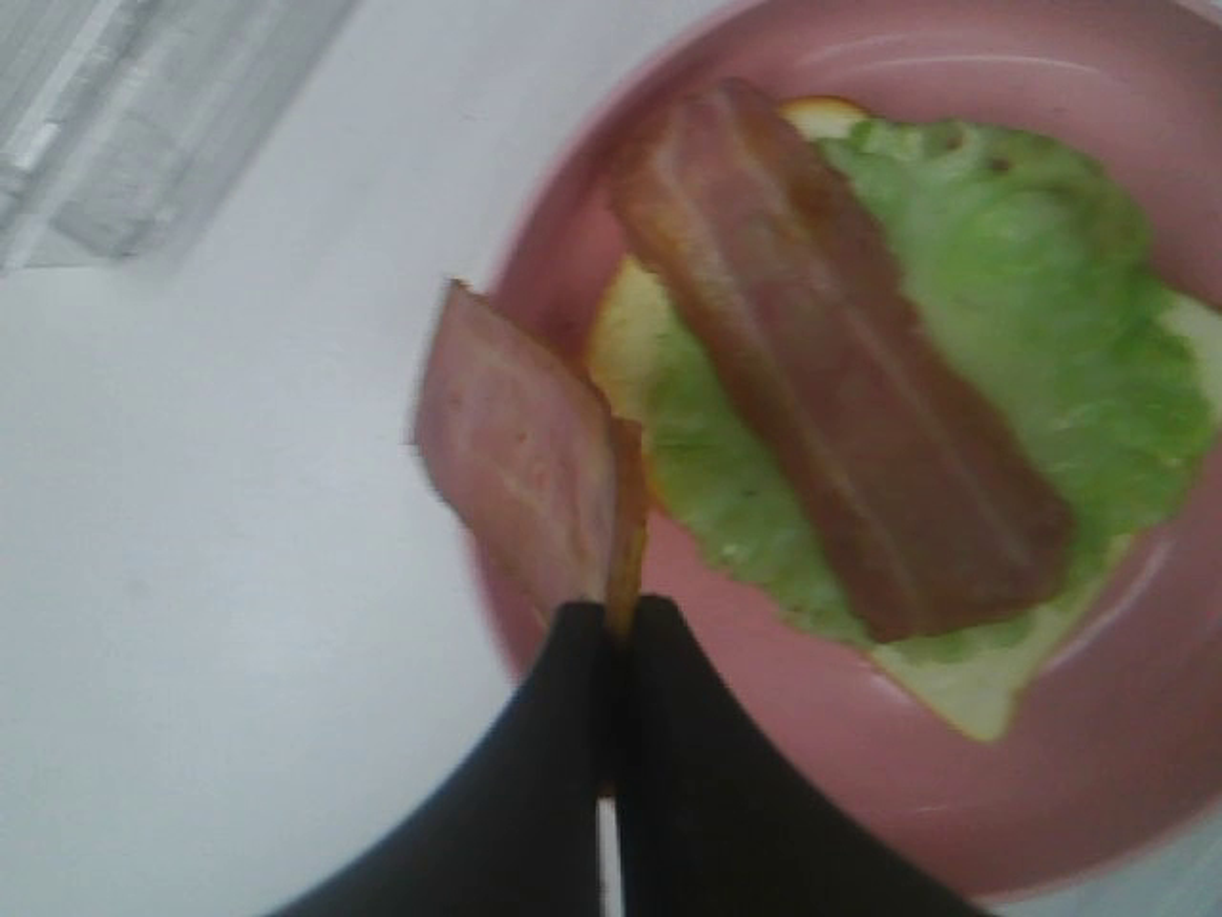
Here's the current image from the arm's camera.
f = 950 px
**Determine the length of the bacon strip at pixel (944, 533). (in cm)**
It measures roughly 13.1 centimetres.

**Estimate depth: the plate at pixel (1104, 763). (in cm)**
Depth: 22.3 centimetres.

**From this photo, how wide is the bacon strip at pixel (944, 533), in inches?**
Around 1.7 inches, I'd say.

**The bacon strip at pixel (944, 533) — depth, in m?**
Looks like 0.204 metres.

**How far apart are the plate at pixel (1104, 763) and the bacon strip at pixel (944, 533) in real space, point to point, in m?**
Looks like 0.072 metres.

